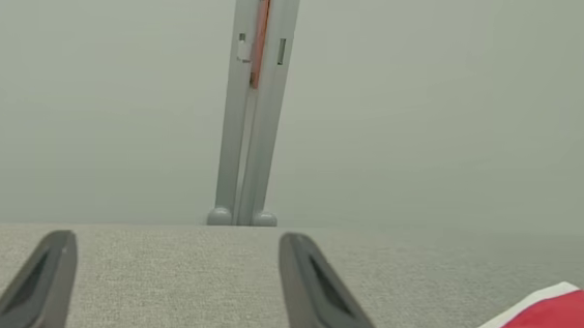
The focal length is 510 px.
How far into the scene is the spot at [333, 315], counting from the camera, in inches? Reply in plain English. The distance from the camera to the spot at [333, 315] is 3.5 inches.
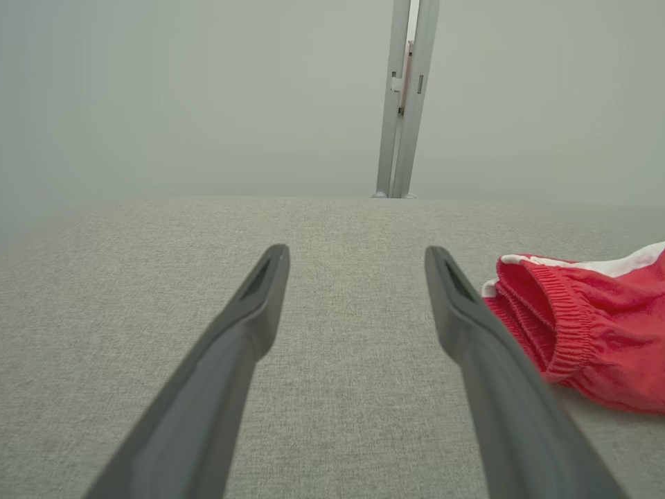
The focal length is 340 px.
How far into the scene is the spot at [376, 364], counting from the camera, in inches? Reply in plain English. The distance from the camera to the spot at [376, 364] is 9.1 inches.
